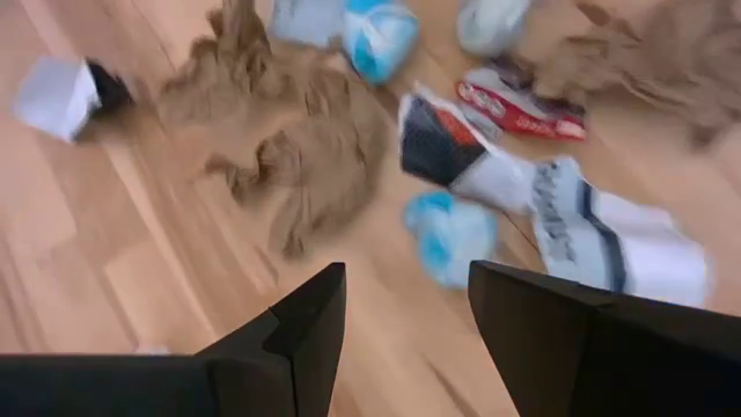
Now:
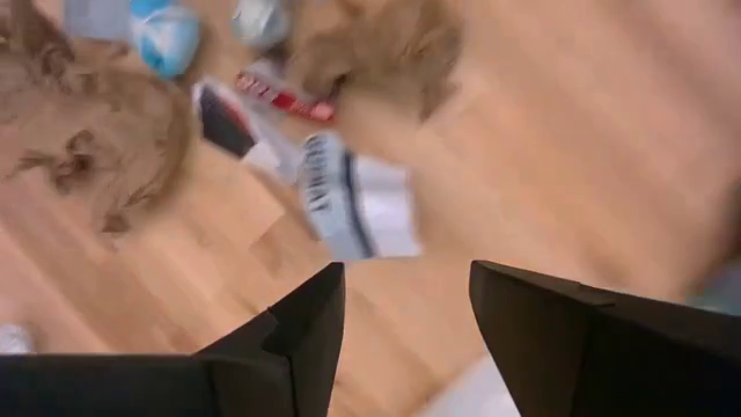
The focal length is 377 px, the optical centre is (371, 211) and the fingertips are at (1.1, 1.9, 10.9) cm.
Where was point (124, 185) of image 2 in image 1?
[312, 202]
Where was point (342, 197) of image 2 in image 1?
[596, 240]
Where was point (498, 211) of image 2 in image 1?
out of view
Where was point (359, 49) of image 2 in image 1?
[617, 57]
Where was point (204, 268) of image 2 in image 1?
[381, 311]
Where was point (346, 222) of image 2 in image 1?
[605, 278]
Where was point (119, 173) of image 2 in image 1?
[308, 187]
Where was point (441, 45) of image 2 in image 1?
[736, 56]
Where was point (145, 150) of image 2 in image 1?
[342, 162]
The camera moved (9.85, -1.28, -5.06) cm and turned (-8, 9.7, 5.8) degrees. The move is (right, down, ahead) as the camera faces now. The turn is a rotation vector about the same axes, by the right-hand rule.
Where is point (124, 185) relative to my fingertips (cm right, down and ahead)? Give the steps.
Same point in image 1: (312, 202)
Lens distortion: small
Corrected for the turn = (312, 202) rotated by (8, -9.7, -5.8) degrees = (240, 157)
Parallax in x = 240 - 124 = 116 px
Pixels from centre = 240 - 371 = -131 px
Depth = (focal length * move right - pixels from centre * move ahead) / parallax = (377 * 9.85 - (-131) * (-5.06)) / 116 = (3713.45 - 662.86) / 116 = 3050.59 / 116 = 26.3 cm
Right of the camera ≈ -17.5 cm
Down from the camera ≈ -1.8 cm
Offset = (right, down, depth) - fingertips = (-17.5, -1.8, 26.3) - (1.1, 1.9, 10.9) = (-18.6, -3.7, 15.4) cm
Between the fingers? no
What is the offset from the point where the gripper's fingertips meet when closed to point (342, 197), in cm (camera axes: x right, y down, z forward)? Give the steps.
Same point in image 1: (596, 240)
Lens distortion: small
Corrected for the turn = (596, 240) rotated by (8, -9.7, -5.8) degrees = (516, 169)
Parallax in x = 516 - 342 = 174 px
Pixels from centre = 516 - 371 = 145 px
Depth = (focal length * move right - pixels from centre * move ahead) / parallax = (377 * 9.85 - 145 * (-5.06)) / 174 = (3713.45 - (-733.7)) / 174 = 4447.15 / 174 = 25.6 cm
Right of the camera = (x - centre x) * depth / focal length = (342 - 371) * 25.6 / 377 = -2.0 cm
Down from the camera = (y - centre y) * depth / focal length = (197 - 211) * 25.6 / 377 = -1.0 cm
Offset = (right, down, depth) - fingertips = (-2.0, -1.0, 25.6) - (1.1, 1.9, 10.9) = (-3.1, -2.9, 14.7) cm
Between the fingers? no
